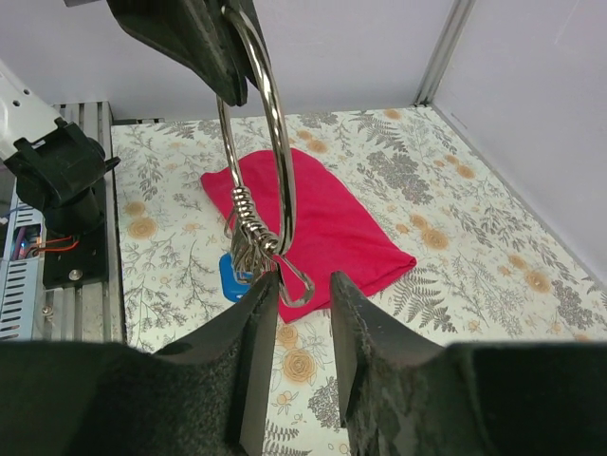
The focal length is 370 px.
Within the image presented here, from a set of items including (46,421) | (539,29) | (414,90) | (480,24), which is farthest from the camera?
(414,90)

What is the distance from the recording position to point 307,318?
47.5 centimetres

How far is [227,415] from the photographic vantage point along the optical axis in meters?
0.061

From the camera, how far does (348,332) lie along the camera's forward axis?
0.300 feet

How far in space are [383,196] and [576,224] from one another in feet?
1.141

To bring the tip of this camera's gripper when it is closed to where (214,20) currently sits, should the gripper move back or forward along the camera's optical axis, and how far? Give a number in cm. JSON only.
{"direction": "back", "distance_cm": 3.5}

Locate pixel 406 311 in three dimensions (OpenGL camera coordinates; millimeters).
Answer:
(136, -107, -506)

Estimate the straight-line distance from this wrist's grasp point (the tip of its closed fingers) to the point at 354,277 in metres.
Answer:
0.370

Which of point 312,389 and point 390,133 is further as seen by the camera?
point 390,133

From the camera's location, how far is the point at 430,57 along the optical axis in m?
0.866

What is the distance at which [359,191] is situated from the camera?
0.650 m

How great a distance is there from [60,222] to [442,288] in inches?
20.55

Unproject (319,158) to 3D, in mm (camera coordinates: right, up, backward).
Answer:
(23, 138, -691)

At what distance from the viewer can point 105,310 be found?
1.441 ft

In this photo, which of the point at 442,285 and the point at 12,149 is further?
the point at 442,285

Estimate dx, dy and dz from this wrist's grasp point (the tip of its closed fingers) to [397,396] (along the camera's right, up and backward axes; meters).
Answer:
(0.013, -0.004, 0.098)

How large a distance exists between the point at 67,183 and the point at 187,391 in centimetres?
43.6

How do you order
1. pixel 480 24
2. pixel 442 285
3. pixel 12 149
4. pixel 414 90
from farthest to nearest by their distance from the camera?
pixel 414 90 > pixel 480 24 > pixel 442 285 > pixel 12 149

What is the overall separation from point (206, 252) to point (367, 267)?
0.226m

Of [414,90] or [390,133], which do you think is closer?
[390,133]

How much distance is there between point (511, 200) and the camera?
708mm

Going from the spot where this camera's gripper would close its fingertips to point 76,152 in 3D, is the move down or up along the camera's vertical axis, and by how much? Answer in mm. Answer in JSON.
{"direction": "up", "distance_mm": 107}

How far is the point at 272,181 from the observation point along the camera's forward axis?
589mm

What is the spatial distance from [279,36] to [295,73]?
0.286 feet

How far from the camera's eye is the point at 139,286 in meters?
0.466

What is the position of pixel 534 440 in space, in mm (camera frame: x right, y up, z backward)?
(18, -17, -29)

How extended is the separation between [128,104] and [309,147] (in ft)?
1.190
